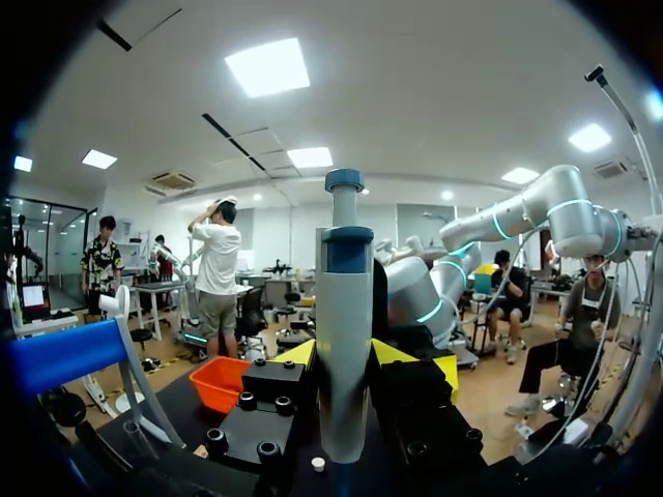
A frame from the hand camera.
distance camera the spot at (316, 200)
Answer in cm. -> 506.3 cm.
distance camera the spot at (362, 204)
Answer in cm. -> 524.2 cm.
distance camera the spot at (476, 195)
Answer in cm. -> 408.9 cm.
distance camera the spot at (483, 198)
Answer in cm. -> 424.4 cm.
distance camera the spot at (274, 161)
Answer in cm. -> 306.1 cm.
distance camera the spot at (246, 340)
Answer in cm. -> 248.8 cm.
